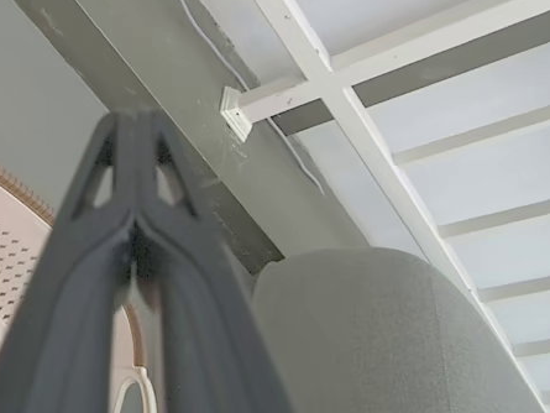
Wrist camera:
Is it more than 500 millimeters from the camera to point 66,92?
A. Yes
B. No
A
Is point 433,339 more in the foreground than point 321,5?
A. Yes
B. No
A
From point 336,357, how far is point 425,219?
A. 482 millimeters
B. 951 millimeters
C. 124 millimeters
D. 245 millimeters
A
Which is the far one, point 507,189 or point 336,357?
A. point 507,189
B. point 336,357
A
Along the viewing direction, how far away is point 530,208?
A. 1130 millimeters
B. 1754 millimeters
A
